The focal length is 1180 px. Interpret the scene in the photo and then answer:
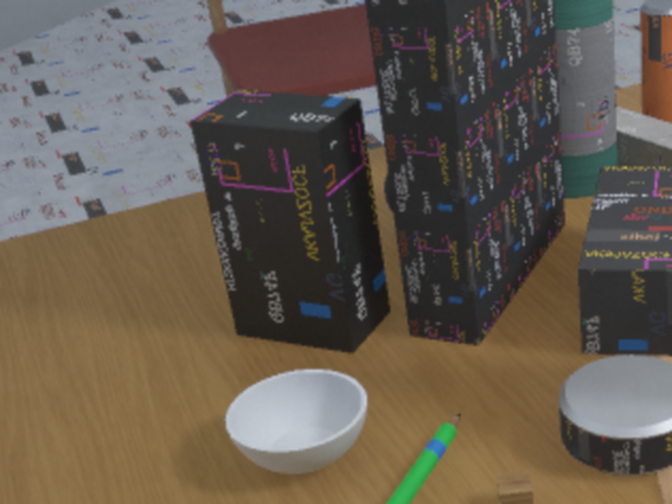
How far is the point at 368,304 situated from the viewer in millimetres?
848

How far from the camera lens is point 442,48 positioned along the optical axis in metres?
0.73

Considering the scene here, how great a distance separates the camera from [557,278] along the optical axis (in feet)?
2.92

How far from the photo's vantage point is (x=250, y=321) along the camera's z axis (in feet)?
2.85

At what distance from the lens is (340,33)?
2269 millimetres
